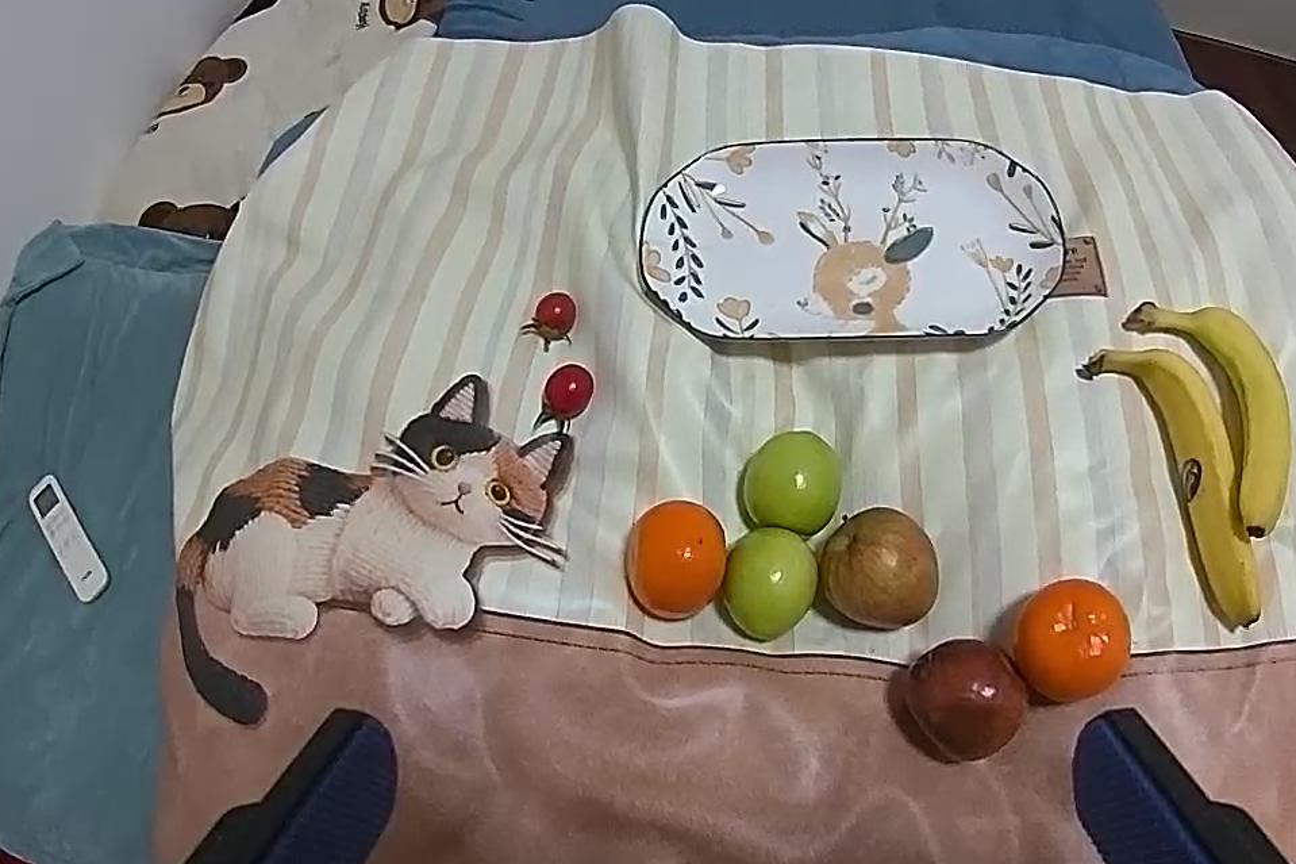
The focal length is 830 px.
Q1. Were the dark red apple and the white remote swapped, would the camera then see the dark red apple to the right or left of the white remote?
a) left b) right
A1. a

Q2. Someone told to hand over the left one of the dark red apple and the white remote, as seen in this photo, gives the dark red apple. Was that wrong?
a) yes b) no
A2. a

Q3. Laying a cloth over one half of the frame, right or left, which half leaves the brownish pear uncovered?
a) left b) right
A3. a

